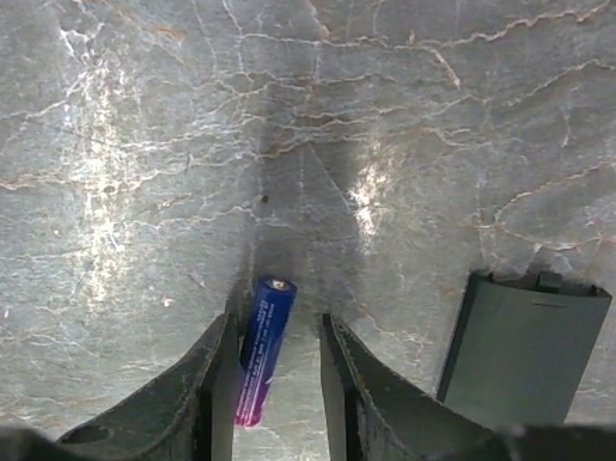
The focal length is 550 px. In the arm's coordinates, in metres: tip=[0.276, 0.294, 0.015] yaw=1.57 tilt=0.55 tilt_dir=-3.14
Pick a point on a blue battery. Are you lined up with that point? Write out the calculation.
Blue battery: pixel (265, 345)
Spot straight below the gripper: (277, 328)
Gap right in the image ≈ -0.003 m
Gap up in the image ≈ -0.004 m
Image right, in the arm's axes = (cos(yaw), sin(yaw)) = (cos(1.57), sin(1.57)) = (0.001, 1.000)
Image up, in the arm's axes = (-sin(yaw), cos(yaw)) = (-1.000, 0.001)
Move = gap right × image right + gap up × image up = -0.003 × (0.001, 1.000) + (-0.004) × (-1.000, 0.001) = (0.004, -0.003) m
New position = tip + move = (0.276, 0.294) + (0.004, -0.003) = (0.280, 0.291) m
Distance to move = √(0.004² + (-0.003)²) = 0.005 m
Lined up (within 0.02 m)? 0.005 < 0.02, so yes
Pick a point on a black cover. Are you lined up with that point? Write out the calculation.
Black cover: pixel (523, 352)
Spot straight below the gripper: (277, 328)
Gap right in the image ≈ 0.068 m
Gap up in the image ≈ -0.007 m
Image right, in the arm's axes = (cos(yaw), sin(yaw)) = (cos(1.57), sin(1.57)) = (0.001, 1.000)
Image up, in the arm's axes = (-sin(yaw), cos(yaw)) = (-1.000, 0.001)
Move = gap right × image right + gap up × image up = 0.068 × (0.001, 1.000) + (-0.007) × (-1.000, 0.001) = (0.007, 0.068) m
New position = tip + move = (0.276, 0.294) + (0.007, 0.068) = (0.283, 0.362) m
Distance to move = √(0.007² + 0.068²) = 0.068 m
Lined up (within 0.02 m)? 0.068 ≥ 0.02, so no
